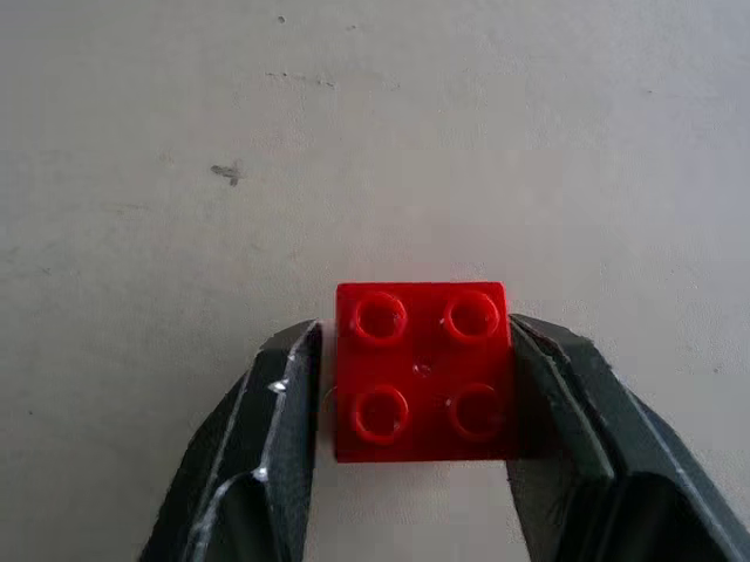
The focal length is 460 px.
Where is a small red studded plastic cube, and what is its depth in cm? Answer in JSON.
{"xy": [423, 348], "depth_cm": 8.5}
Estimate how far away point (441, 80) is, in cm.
14.1
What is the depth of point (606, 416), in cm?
6.2
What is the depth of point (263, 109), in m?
0.133
